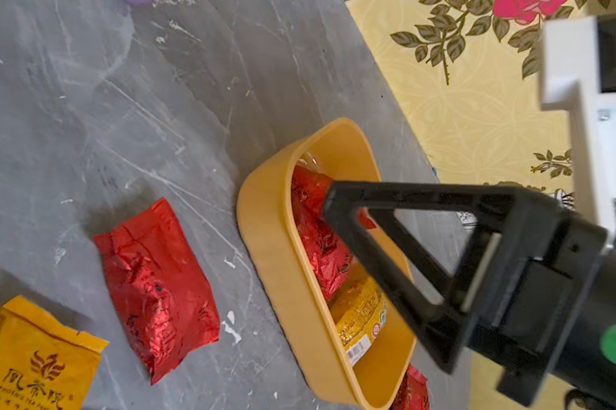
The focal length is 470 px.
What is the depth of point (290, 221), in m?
0.347
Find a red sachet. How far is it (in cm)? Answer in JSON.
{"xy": [152, 270], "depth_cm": 28.1}
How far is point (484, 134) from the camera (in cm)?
81.7
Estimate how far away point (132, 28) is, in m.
0.323
